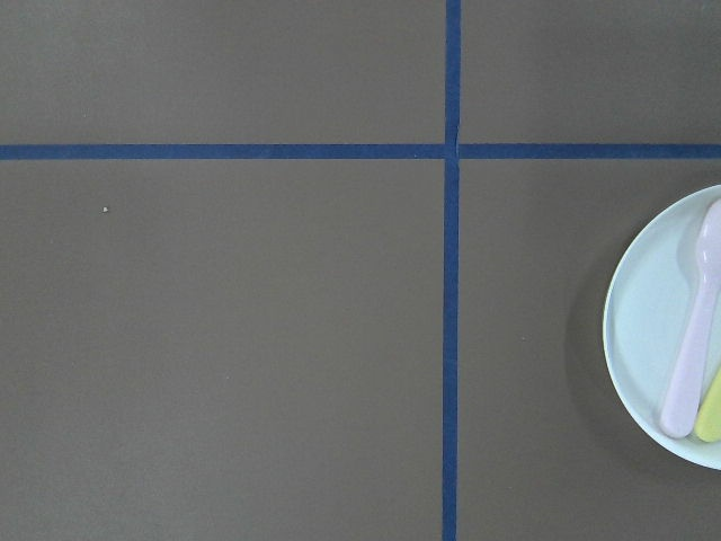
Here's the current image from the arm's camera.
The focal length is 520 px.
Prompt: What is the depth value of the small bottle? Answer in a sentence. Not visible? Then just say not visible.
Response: not visible

Prompt: How far is the spot at pixel <174, 36> from me, looking through this camera? Answer in a sentence.
Response: Judging by eye, the spot at pixel <174, 36> is 35.0 centimeters from the camera.

Prompt: Where in the image can you see the plate? Not visible? Then just say not visible.
Response: <649, 327>

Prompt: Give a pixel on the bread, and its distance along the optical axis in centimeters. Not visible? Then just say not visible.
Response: not visible

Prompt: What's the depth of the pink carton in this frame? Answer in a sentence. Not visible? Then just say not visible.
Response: not visible

